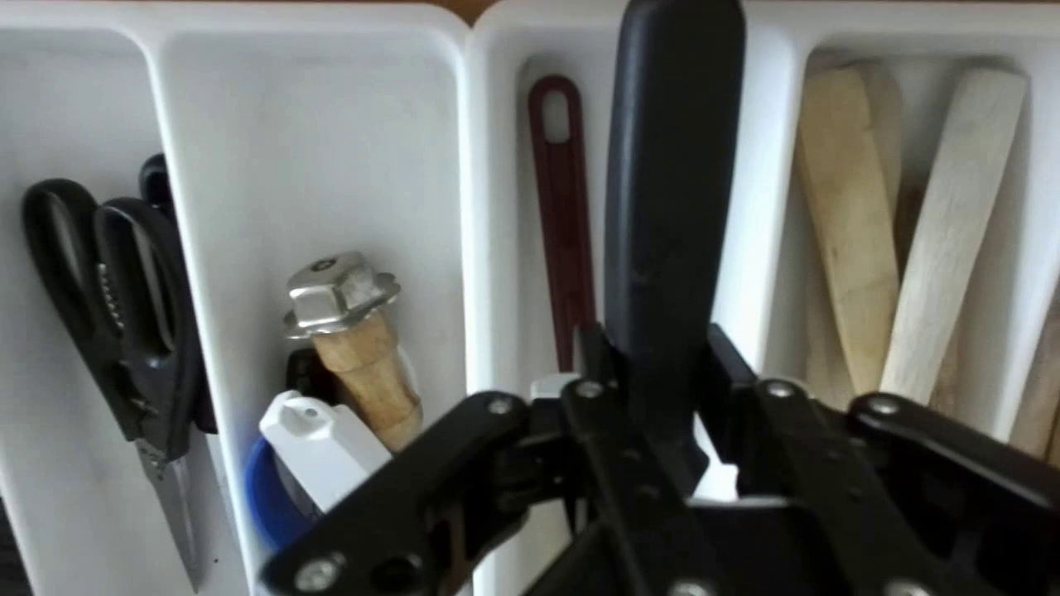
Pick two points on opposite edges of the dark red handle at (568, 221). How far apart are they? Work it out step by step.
Real size ≈ 1.8 cm
Edges: (542, 224), (588, 220)
Apparent size = √((588 − 542)² + (224 − 220)²) = 46 px
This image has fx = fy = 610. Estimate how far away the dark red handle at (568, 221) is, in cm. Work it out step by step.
Depth = focal length × real size ÷ apparent size = 610 × 1.8 ÷ 46 = 23.9 cm
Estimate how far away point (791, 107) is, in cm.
18.4
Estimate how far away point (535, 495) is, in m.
0.122
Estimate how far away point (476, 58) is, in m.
0.179
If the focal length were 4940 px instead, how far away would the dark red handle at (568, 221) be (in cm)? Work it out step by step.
Depth = focal length × real size ÷ apparent size = 4940 × 1.8 ÷ 46 = 193.3 cm
